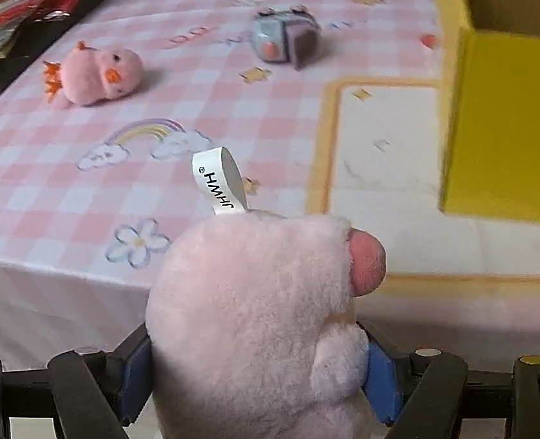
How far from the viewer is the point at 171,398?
4.44 inches

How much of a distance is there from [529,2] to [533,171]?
0.217 metres

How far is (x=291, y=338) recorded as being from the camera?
0.115 metres

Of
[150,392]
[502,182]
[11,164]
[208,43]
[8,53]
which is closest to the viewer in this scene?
[150,392]

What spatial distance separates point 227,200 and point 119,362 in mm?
53

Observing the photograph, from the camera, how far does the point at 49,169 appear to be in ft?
1.201

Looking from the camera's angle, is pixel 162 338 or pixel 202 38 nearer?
pixel 162 338

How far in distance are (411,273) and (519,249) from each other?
69mm

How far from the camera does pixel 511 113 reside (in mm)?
217

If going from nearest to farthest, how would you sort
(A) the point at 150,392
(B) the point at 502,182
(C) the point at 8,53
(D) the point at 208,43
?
(A) the point at 150,392, (B) the point at 502,182, (D) the point at 208,43, (C) the point at 8,53

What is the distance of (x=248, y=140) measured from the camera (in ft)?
1.160

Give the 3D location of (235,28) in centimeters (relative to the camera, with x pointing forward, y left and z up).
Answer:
(50.0, 3.7, 21.0)

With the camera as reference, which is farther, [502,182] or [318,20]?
[318,20]

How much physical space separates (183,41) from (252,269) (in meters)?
0.439

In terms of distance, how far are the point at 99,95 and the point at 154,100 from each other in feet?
0.172

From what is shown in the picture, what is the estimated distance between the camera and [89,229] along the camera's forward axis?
31.2 centimetres

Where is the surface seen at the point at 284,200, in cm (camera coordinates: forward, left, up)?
(30.7, -0.9, 1.2)

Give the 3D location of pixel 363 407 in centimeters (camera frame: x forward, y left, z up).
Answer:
(12.0, -2.5, -5.0)

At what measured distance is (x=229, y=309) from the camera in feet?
0.376

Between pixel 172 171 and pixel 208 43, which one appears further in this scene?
pixel 208 43

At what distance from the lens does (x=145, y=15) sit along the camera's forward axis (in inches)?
22.49

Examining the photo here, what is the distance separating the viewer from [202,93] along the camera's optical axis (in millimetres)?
411

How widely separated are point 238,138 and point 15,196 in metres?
0.186
